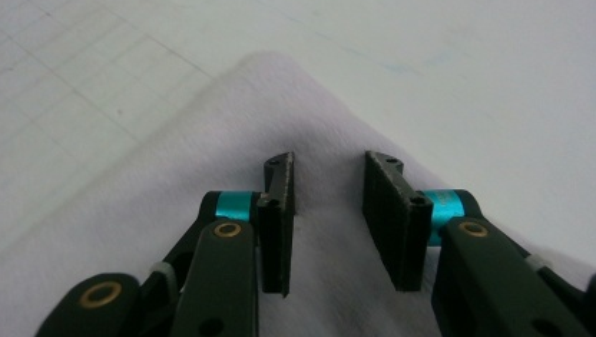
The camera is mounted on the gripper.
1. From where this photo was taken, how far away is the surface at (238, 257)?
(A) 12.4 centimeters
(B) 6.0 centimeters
(B)
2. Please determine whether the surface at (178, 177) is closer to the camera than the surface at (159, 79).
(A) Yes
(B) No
(A)
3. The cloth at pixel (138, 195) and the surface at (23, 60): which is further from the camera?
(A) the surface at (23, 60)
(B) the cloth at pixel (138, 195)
(A)
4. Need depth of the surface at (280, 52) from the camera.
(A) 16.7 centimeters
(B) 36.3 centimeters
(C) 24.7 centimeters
(A)
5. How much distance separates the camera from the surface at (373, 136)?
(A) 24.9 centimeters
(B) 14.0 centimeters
(B)
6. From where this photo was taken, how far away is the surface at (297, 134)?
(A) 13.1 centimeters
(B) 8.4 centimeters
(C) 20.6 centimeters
(A)
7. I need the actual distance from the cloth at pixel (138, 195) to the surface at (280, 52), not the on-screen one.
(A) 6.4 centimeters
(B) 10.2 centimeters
(B)
